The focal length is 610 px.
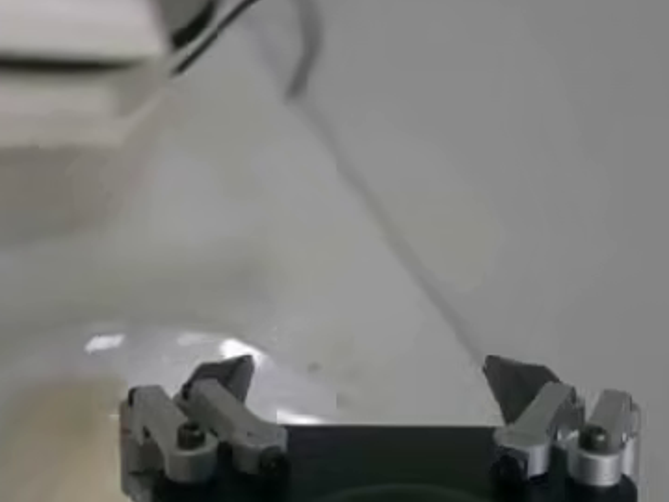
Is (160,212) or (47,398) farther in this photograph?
(160,212)

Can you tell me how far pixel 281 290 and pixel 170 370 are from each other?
81 mm

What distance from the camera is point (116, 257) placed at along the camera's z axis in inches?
13.59

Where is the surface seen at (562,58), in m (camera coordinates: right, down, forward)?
(0.174, -0.146, 0.454)

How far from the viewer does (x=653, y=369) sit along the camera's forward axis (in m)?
0.409

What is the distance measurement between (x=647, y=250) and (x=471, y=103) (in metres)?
0.167

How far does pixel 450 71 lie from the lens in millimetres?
468

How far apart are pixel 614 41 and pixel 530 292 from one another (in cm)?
18.8

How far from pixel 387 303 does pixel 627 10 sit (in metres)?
0.261

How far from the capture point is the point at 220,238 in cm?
37.5

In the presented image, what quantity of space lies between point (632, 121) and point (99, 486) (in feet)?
1.302

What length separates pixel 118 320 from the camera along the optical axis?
13.02 inches

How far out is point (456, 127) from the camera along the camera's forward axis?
1.542 ft

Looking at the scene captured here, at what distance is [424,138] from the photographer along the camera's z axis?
1.532 ft

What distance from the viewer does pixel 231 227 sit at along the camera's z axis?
0.381m

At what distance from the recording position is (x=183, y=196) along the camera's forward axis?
379 millimetres

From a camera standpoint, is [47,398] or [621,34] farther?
[621,34]

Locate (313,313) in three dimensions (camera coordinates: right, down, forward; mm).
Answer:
(-13, 38, 376)

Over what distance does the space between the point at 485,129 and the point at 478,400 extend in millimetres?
206

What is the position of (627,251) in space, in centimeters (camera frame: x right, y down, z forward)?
(20.6, 0.0, 42.3)

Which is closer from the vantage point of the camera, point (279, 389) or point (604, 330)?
point (279, 389)
